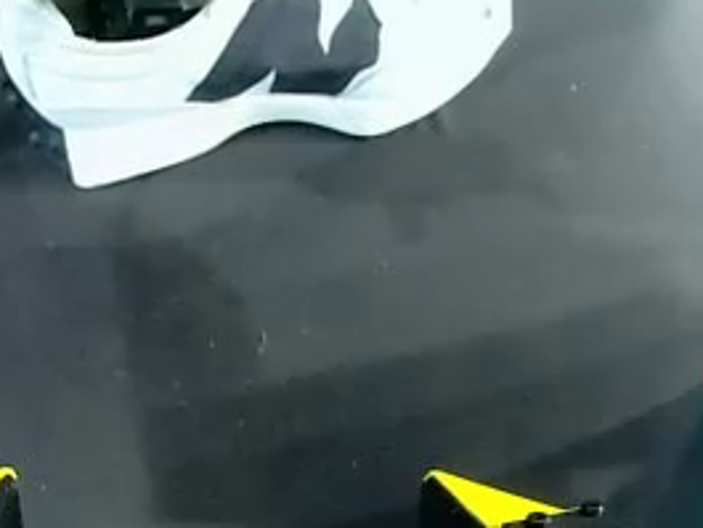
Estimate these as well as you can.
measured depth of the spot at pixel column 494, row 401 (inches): 10.8
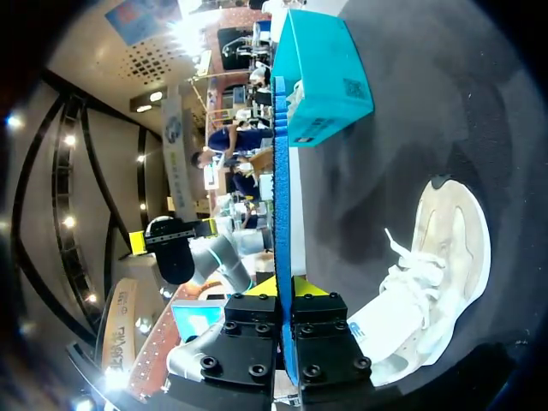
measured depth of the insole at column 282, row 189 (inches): 3.3
